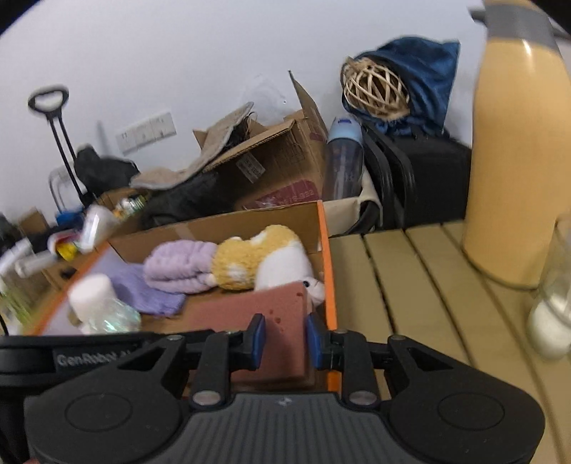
| depth reading for the slatted wooden table near (410, 286) | 24.7 cm |
| point (170, 119)/point (294, 285) farther from lens | point (170, 119) |
| nearer item, point (393, 329) vs point (229, 71) | point (393, 329) |
| point (99, 431) / the slatted wooden table near (410, 286) distance | 26.8 cm |
| point (205, 183) camera distance | 37.5 cm |
| point (99, 431) depth (from camera) | 3.6 cm |
